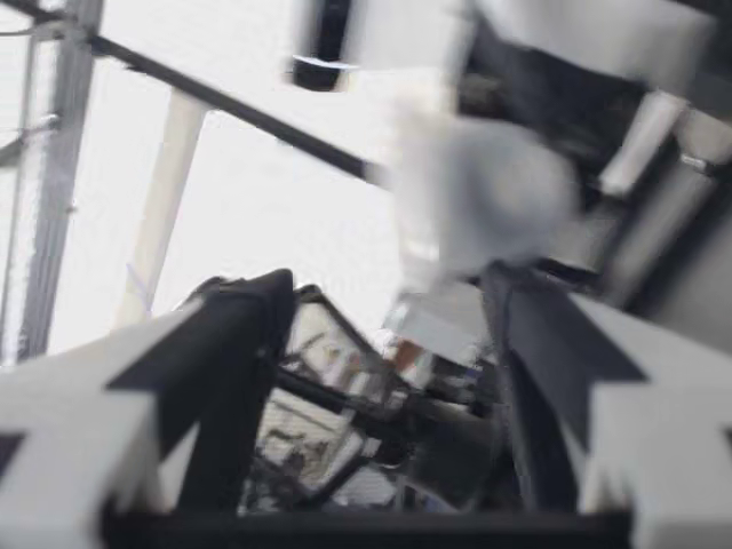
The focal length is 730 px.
Q1. Are the camera and the spot at pixel column 583, row 272 more than 1.8 metres apart? Write 1 for yes and 0 for no.
A1. 0

Q2. Give me the difference in range between the spot at pixel column 205, row 42 and the spot at pixel column 587, row 271, the first being farther.
A2. 0.291 metres.

Q3. Distance from camera to the spot at pixel column 627, row 271: does it exceed 0.3 metres? Write 1 for yes and 0 for no.
A3. 1

Q4. Can you tell me which is farther away, the spot at pixel column 695, row 267 or the spot at pixel column 216, row 32?
A4. The spot at pixel column 216, row 32.

Q5. Depth to the spot at pixel column 638, row 255, please.
A5. 0.704 metres.

